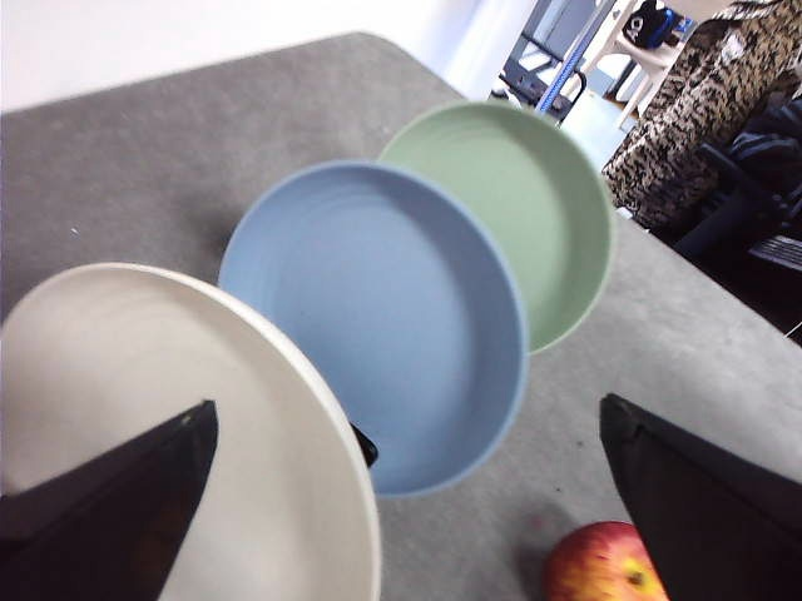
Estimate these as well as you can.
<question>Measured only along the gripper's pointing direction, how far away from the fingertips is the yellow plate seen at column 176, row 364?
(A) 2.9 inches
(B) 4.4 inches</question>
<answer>B</answer>
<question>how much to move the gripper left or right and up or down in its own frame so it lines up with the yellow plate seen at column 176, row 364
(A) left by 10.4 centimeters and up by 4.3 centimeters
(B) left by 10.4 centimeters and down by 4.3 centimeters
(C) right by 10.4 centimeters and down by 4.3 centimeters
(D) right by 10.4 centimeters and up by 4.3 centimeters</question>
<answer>B</answer>
